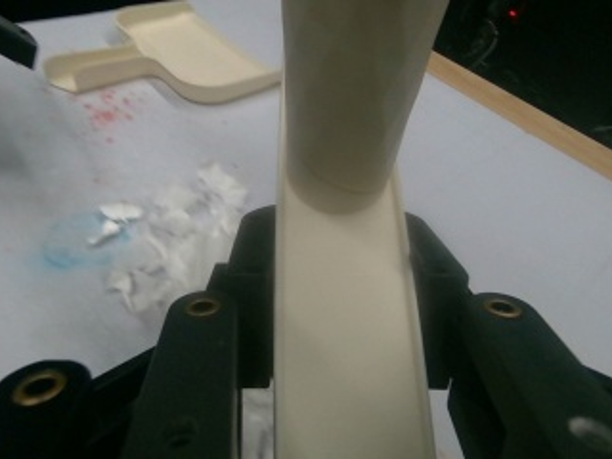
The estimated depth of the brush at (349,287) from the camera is 0.08 m.
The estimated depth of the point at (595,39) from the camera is 1.47 m.
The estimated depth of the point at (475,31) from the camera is 1.69 m.
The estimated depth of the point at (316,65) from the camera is 0.07 m.
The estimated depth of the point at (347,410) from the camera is 0.07 m.
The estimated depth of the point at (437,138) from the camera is 0.38 m.
